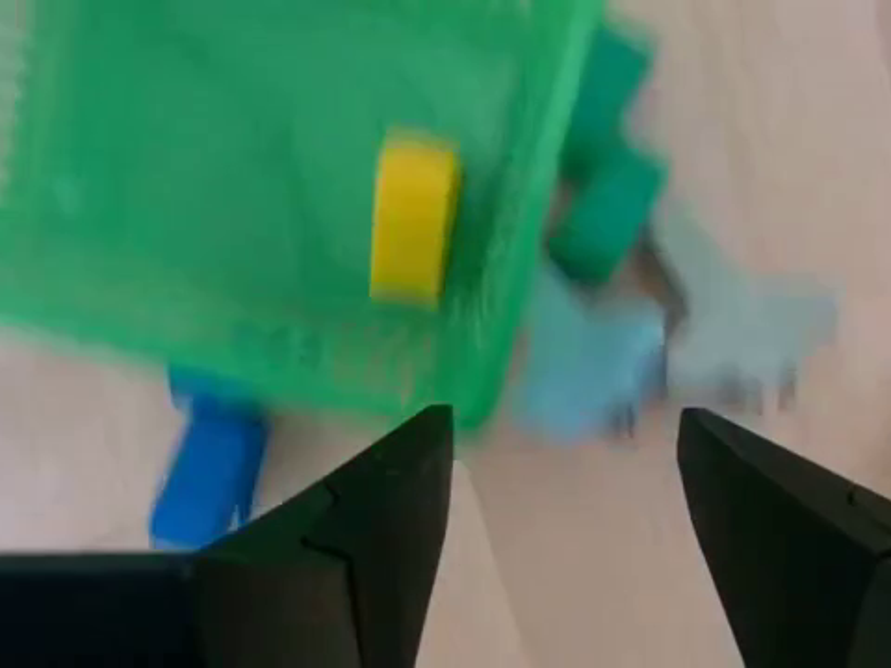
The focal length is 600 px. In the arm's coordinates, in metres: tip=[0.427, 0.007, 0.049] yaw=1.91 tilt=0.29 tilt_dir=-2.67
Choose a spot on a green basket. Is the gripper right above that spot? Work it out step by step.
Green basket: pixel (158, 128)
Where the gripper would land: (565, 393)
Error right in the picture ≈ -0.109 m
Error up in the picture ≈ 0.070 m
Picture right, in the arm's axes = (cos(yaw), sin(yaw)) = (cos(1.91), sin(1.91)) = (-0.333, 0.943)
Picture up, in the arm's axes = (-sin(yaw), cos(yaw)) = (-0.943, -0.333)
Move = error right · picture right + error up · picture up = -0.109 · (-0.333, 0.943) + 0.070 · (-0.943, -0.333) = (-0.030, -0.126) m
Target = tip + move = (0.427, 0.007) + (-0.030, -0.126) = (0.397, -0.119) m
Length of the move = √((-0.030)² + (-0.126)²) = 0.130 m
Lined up (within 0.02 m)? 0.130 ≥ 0.02, so no
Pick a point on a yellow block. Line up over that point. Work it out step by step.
Yellow block: pixel (418, 160)
Where the gripper would land: (565, 393)
Error right in the picture ≈ -0.034 m
Error up in the picture ≈ 0.057 m
Picture right, in the arm's axes = (cos(yaw), sin(yaw)) = (cos(1.91), sin(1.91)) = (-0.333, 0.943)
Picture up, in the arm's axes = (-sin(yaw), cos(yaw)) = (-0.943, -0.333)
Move = error right · picture right + error up · picture up = -0.034 · (-0.333, 0.943) + 0.057 · (-0.943, -0.333) = (-0.042, -0.051) m
Target = tip + move = (0.427, 0.007) + (-0.042, -0.051) = (0.385, -0.044) m
Length of the move = √((-0.042)² + (-0.051)²) = 0.066 m
Lined up before the move (within 0.02 m)? 0.066 ≥ 0.02, so no
